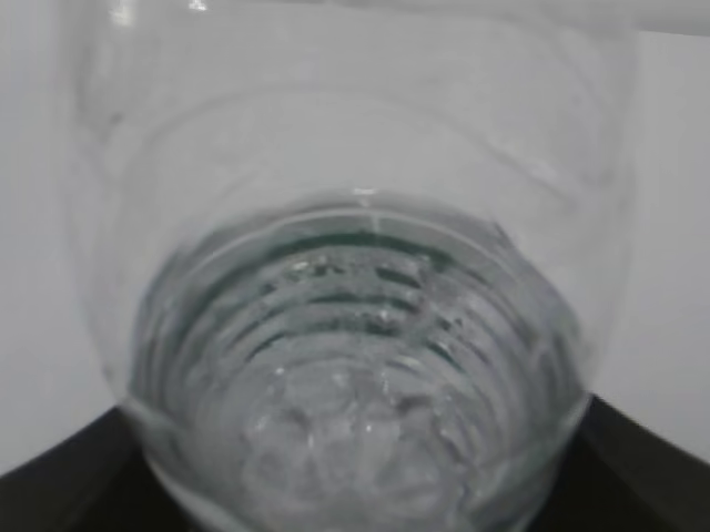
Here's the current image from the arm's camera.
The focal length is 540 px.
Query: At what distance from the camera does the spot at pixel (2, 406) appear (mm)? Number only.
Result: 166
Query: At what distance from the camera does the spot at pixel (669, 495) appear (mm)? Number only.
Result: 64
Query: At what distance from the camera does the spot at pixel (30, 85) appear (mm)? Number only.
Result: 322
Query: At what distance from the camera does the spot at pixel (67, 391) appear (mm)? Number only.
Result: 170
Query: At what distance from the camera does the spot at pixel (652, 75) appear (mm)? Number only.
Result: 324
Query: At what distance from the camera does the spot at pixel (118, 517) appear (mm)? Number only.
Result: 70
